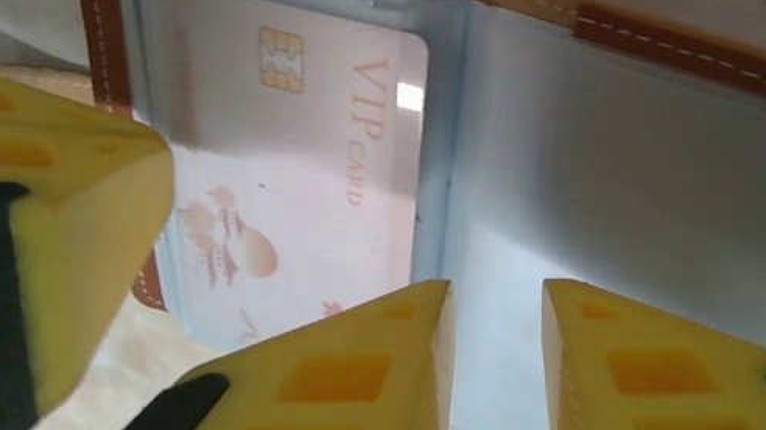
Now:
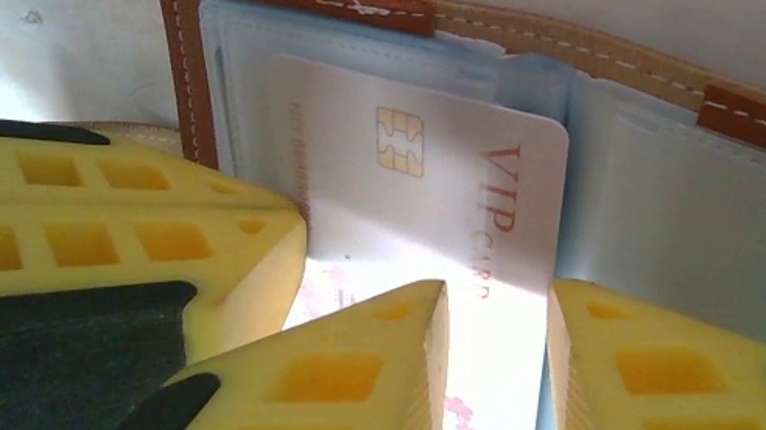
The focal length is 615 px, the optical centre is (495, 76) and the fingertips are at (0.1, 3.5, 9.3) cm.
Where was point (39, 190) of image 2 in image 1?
out of view
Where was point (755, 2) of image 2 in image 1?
out of view
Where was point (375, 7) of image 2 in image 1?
out of view
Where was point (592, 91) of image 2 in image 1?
[485, 17]
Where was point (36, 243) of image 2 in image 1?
out of view
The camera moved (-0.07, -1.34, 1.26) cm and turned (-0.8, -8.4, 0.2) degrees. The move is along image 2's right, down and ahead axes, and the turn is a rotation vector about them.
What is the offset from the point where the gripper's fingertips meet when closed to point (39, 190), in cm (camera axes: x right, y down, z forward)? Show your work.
Match in image 1: out of view, so can't triangulate
Estimated depth ≈ 8.7 cm
Right of the camera = (x − centre x) × depth ÷ focal length = (39 − 495) × 8.7 ÷ 615 = -6.5 cm
Down from the camera = (y − centre y) × depth ÷ focal length = (190 − 76) × 8.7 ÷ 615 = 1.6 cm
From the fingertips = (right, down, depth) − fingertips = (-6.5, 1.6, 8.7) − (0.1, 3.5, 9.3) = (-6.6, -1.9, -0.6) cm
If I closed now, would that point be between the fingertips? no
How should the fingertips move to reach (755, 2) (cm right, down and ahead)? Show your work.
Match in image 1: out of view, so can't triangulate
Estimated depth ≈ 8.1 cm
Right of the camera = (x − centre x) × depth ÷ focal length = (755 − 495) × 8.1 ÷ 615 = 3.4 cm
Down from the camera = (y − centre y) × depth ÷ focal length = (2 − 76) × 8.1 ÷ 615 = -1.0 cm
From the fingertips = (right, down, depth) − fingertips = (3.4, -1.0, 8.1) − (0.1, 3.5, 9.3) = (3.3, -4.5, -1.2) cm
If I closed now, would that point be between the fingertips? no
